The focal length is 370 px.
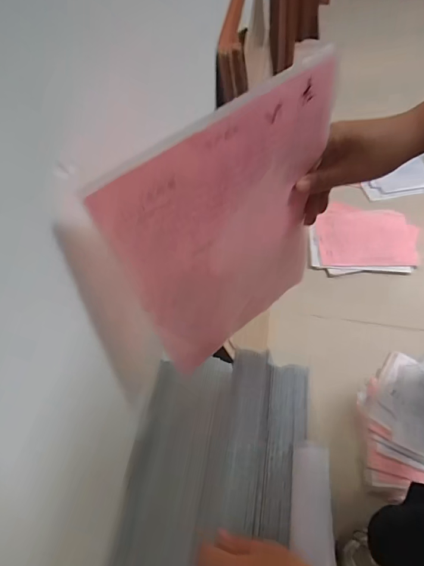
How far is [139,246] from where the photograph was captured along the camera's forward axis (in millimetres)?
261

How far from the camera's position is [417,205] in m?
1.210

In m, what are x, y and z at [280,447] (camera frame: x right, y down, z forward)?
(0.081, 0.192, 0.439)

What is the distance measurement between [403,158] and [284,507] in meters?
0.374

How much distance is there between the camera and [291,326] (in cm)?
106.7

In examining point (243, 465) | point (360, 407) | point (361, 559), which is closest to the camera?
point (243, 465)

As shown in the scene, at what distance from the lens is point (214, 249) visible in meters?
0.315

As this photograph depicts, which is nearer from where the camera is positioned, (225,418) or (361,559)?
(225,418)

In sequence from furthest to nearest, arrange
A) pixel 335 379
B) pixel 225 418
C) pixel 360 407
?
pixel 335 379
pixel 360 407
pixel 225 418

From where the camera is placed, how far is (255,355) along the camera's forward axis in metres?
0.516

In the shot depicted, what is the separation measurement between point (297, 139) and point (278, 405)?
321 millimetres

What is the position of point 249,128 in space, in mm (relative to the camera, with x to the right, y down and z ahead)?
(26, -106, 259)

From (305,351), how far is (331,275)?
0.254 meters

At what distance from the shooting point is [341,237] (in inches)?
47.73

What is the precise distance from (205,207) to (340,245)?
1030 millimetres

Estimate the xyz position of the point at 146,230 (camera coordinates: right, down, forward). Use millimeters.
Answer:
(-45, -36, 255)

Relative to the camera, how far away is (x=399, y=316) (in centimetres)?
106.8

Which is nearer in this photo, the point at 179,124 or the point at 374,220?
the point at 179,124

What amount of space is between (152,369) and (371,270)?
3.166 ft

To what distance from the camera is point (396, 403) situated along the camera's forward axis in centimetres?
91.7

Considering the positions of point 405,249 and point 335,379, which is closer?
point 335,379

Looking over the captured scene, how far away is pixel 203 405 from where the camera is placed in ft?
1.763

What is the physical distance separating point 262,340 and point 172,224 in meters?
0.825
